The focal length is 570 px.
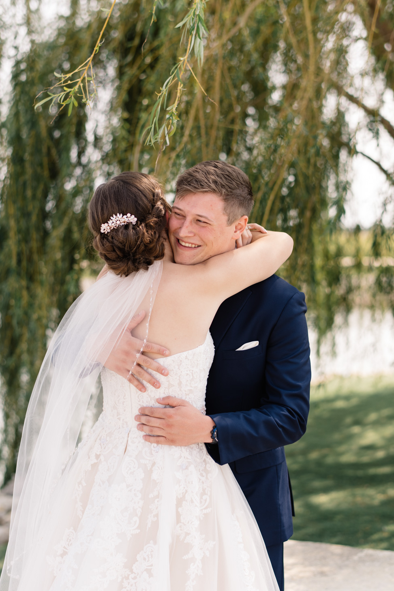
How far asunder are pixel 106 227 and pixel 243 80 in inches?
69.1

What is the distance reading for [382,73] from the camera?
117 inches

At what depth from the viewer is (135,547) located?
4.77 feet

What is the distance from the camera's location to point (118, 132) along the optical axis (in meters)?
2.89

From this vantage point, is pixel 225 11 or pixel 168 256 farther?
pixel 225 11

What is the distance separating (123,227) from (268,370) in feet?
1.92

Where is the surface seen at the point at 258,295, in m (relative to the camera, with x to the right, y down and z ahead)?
(0.19, 0.00, 1.72)

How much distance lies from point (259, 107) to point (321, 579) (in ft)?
7.59

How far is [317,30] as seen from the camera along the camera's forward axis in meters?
2.71

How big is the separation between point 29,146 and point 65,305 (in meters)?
0.86

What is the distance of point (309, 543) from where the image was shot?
113 inches

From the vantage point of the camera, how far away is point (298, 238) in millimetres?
2666

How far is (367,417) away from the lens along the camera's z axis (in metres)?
5.71

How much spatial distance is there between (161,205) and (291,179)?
115 centimetres

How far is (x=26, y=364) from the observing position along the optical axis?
3.15m

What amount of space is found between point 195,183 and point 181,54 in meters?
1.20

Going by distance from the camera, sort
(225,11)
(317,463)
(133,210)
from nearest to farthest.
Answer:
(133,210), (225,11), (317,463)

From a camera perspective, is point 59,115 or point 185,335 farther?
point 59,115

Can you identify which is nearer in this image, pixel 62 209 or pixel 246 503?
pixel 246 503

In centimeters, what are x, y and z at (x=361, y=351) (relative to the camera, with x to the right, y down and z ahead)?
(98, 33, 341)

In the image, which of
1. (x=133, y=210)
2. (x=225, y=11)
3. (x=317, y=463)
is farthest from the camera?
(x=317, y=463)

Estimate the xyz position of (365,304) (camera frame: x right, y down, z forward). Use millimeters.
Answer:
(1009, 55, 3441)

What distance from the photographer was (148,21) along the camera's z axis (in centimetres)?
288
